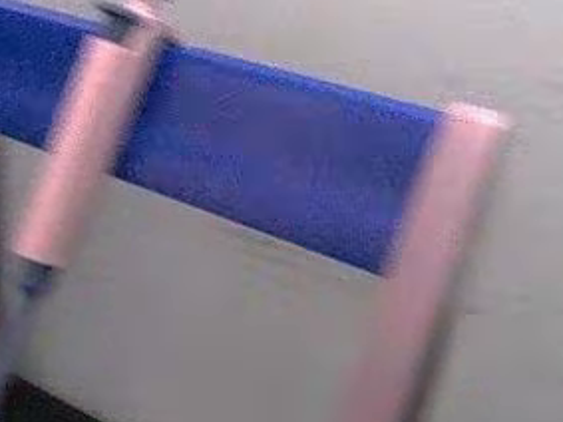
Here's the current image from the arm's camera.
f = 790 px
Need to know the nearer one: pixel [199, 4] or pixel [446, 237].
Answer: pixel [446, 237]
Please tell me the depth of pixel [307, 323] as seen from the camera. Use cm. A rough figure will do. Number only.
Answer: 46
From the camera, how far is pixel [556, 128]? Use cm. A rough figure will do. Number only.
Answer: 40
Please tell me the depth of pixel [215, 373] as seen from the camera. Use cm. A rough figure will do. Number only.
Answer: 49
